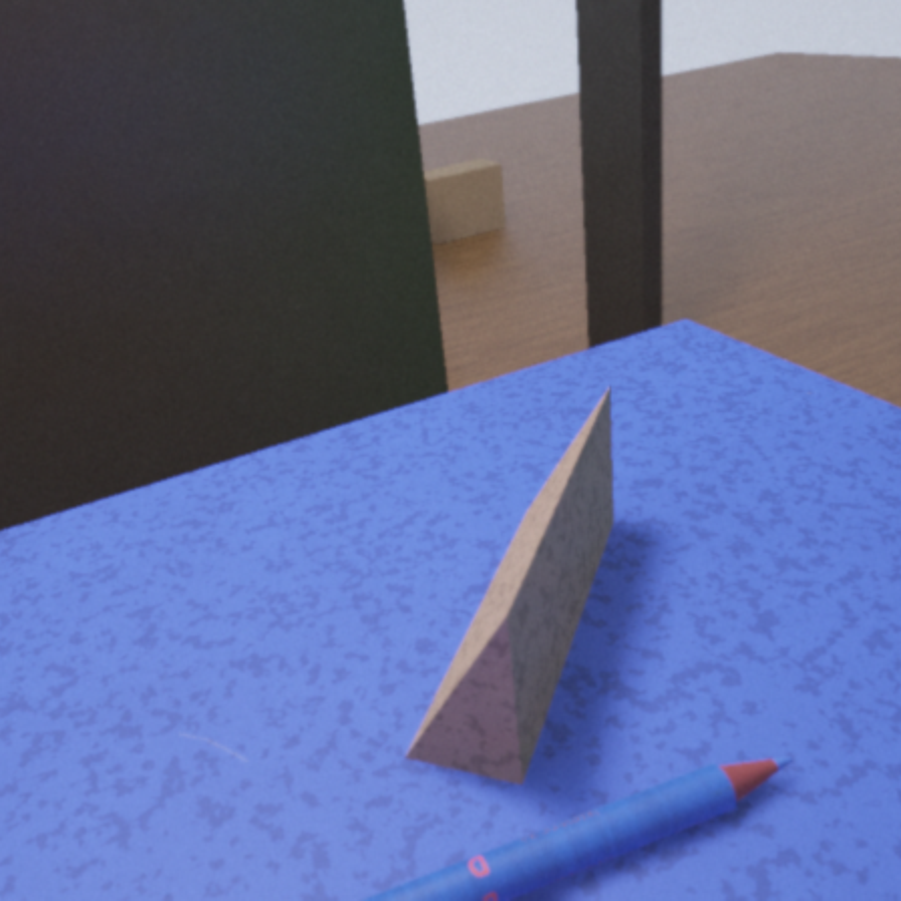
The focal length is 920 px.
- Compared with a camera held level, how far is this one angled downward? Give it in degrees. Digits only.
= 29
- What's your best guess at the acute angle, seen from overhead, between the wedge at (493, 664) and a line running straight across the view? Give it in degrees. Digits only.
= 70
